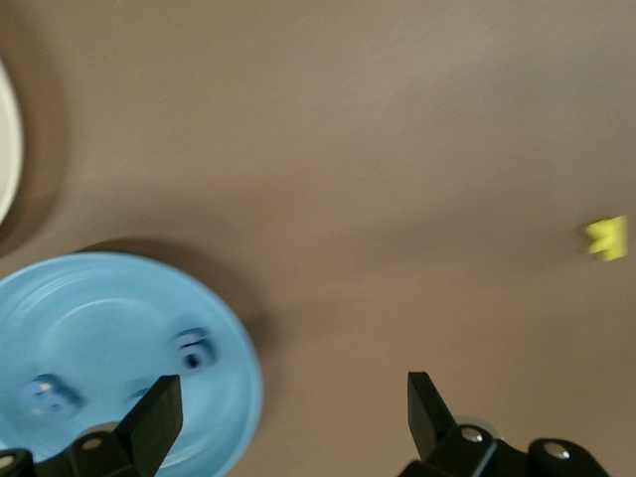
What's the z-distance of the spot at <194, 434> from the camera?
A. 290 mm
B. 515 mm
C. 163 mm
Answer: A. 290 mm
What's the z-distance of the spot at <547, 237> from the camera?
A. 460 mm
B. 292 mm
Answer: B. 292 mm
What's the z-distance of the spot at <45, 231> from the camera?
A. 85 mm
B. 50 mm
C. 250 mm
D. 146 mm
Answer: C. 250 mm
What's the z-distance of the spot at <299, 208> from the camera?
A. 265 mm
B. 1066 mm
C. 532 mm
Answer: A. 265 mm
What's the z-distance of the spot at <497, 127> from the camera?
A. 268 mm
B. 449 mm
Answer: A. 268 mm
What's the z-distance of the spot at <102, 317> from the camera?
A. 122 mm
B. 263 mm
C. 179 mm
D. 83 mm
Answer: B. 263 mm
